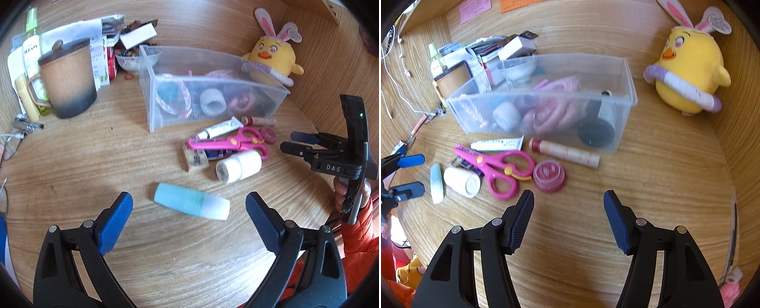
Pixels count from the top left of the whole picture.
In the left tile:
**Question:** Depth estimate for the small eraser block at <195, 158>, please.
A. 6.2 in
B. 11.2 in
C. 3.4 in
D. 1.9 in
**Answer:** A

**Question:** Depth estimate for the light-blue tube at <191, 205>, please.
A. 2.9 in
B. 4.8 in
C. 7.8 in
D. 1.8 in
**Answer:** B

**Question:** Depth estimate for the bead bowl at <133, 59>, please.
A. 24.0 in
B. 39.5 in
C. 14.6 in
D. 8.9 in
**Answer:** D

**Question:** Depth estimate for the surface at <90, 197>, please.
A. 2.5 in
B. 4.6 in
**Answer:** B

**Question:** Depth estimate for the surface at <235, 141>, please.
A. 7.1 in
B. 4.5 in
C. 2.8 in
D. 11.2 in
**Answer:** A

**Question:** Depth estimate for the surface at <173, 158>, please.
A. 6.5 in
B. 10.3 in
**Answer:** A

